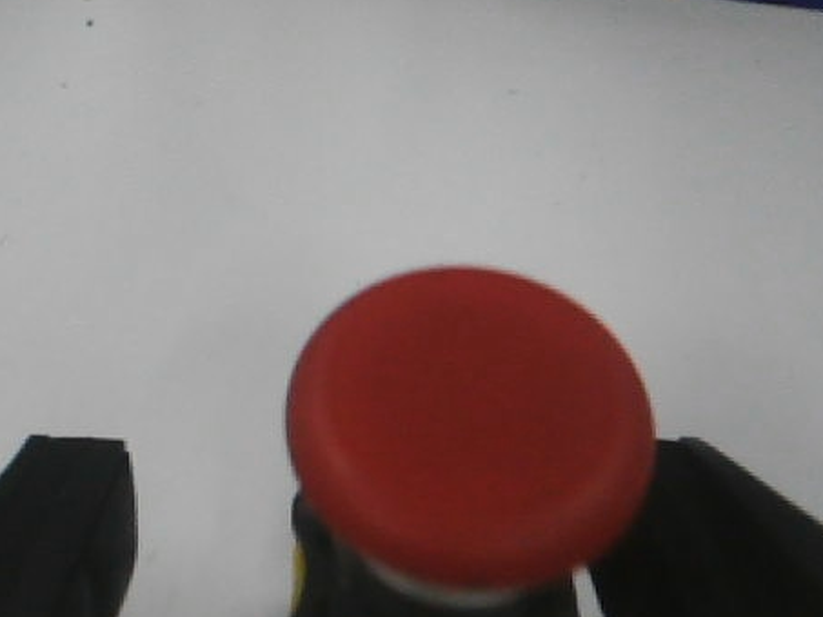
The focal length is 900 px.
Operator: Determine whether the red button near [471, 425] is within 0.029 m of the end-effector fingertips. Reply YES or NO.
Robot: NO
